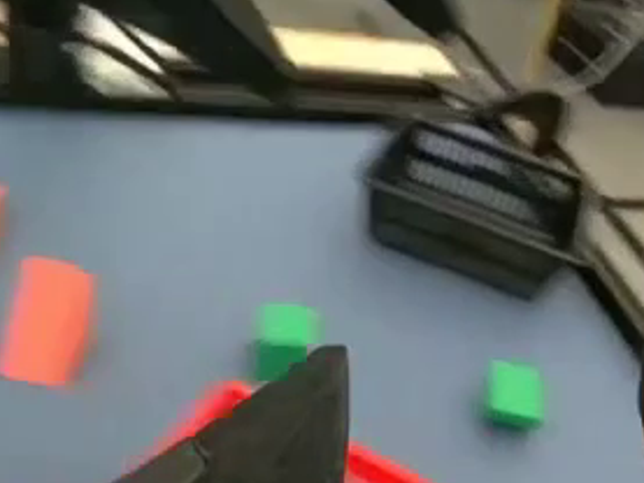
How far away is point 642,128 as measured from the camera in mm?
2709

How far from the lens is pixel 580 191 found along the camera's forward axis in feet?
1.726

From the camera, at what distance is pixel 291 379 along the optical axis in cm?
9.2

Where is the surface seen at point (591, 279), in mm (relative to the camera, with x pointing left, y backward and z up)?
(-190, -510, -27)

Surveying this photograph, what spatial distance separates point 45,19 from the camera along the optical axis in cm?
54.4

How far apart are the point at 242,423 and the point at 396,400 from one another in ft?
1.114

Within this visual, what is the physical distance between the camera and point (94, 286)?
43.8cm

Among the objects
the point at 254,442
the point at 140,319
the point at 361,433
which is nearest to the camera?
the point at 254,442

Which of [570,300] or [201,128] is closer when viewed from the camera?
[570,300]

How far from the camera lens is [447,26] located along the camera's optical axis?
0.725ft

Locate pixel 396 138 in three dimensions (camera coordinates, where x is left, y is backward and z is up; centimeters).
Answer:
(-5.5, -54.0, 7.4)

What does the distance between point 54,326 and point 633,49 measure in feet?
9.274

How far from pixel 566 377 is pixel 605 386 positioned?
26 millimetres

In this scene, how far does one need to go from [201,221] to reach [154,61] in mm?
173

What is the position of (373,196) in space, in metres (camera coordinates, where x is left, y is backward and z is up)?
(-0.035, -0.489, 0.029)

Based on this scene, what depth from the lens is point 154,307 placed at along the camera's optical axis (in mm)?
433

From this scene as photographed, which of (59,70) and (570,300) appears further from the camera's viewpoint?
(59,70)

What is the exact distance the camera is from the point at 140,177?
1.731ft

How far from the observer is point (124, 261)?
1.510 feet

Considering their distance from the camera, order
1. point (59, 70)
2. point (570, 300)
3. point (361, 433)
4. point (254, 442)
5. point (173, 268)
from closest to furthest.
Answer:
1. point (254, 442)
2. point (361, 433)
3. point (173, 268)
4. point (570, 300)
5. point (59, 70)

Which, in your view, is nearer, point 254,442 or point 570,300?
point 254,442

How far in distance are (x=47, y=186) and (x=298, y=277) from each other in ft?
0.563

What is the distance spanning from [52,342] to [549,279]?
290 millimetres
